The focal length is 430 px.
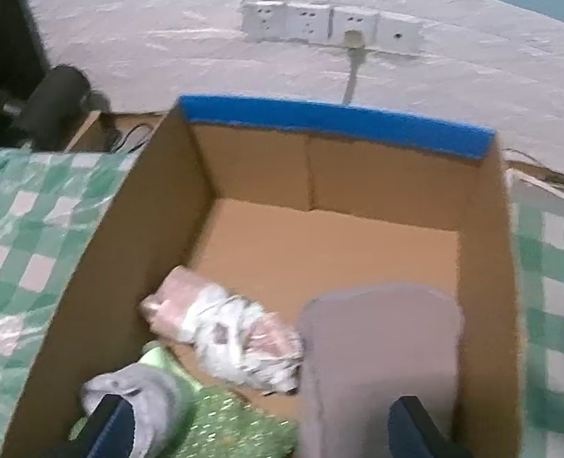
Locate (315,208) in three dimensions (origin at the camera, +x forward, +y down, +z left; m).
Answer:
(0.362, -0.018, -0.028)

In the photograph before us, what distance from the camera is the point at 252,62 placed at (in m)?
0.854

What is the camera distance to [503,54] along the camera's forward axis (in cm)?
72.1

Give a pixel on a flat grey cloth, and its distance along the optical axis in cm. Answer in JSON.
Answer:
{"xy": [372, 431], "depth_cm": 21.7}

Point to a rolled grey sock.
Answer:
(140, 411)

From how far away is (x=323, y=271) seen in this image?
32.9cm

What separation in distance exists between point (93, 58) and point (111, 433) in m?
0.989

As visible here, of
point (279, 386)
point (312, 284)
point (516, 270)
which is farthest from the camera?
point (312, 284)

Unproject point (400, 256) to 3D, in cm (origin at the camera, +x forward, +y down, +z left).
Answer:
(33.0, 2.0, -9.4)

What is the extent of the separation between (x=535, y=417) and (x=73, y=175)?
469 mm

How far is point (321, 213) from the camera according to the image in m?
0.359

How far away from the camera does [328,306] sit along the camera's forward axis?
28.9cm

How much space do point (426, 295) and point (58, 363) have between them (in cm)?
23.1

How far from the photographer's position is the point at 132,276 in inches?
10.47

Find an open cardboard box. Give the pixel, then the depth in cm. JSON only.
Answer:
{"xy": [505, 264], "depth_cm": 20.4}

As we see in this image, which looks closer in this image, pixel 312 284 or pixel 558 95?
pixel 312 284

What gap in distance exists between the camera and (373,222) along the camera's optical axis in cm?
35.0

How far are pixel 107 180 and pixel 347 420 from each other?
12.23 inches

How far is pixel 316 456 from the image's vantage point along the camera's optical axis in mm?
212

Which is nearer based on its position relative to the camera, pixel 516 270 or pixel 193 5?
pixel 516 270
